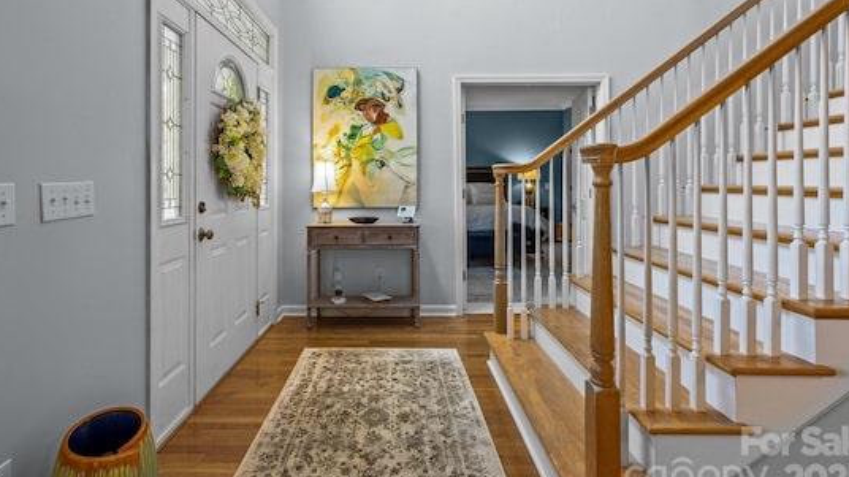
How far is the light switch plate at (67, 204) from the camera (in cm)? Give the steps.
Edge pixels: (39, 201), (95, 201)
True span ≈ 17.2 cm
Span in pixels = 95 − 39 = 56 px
Focal length ≈ 490 px
Depth = focal length × true span ÷ span in pixels = 490 × 17.2 ÷ 56 = 150.5 cm
